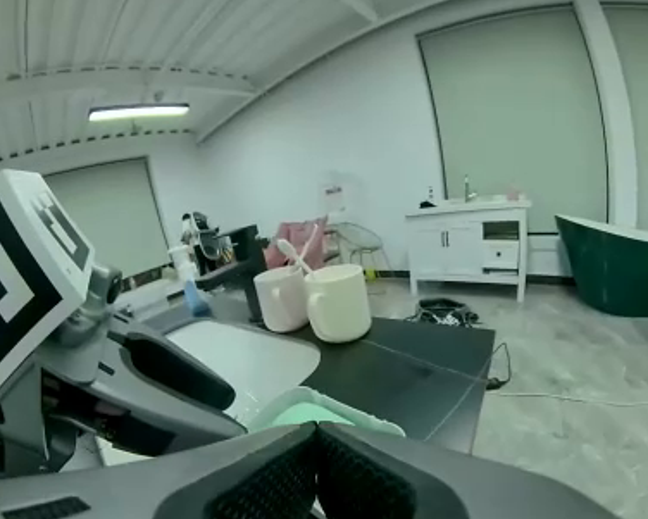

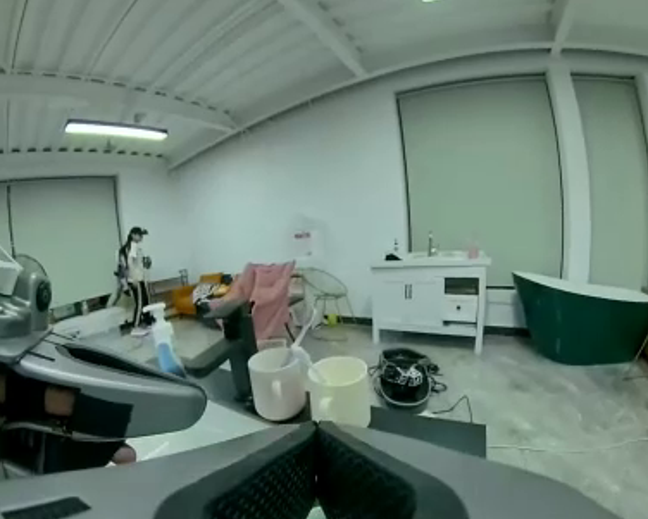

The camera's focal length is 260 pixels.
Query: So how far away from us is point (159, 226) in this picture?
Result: Roughly 14.0 feet
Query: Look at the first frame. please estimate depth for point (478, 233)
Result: Roughly 6.3 feet
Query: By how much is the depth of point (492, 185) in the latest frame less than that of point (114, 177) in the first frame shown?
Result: 4.4 feet
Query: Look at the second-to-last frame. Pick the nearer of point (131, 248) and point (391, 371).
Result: Point (391, 371)
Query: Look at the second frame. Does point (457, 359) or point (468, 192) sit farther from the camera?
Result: Point (468, 192)
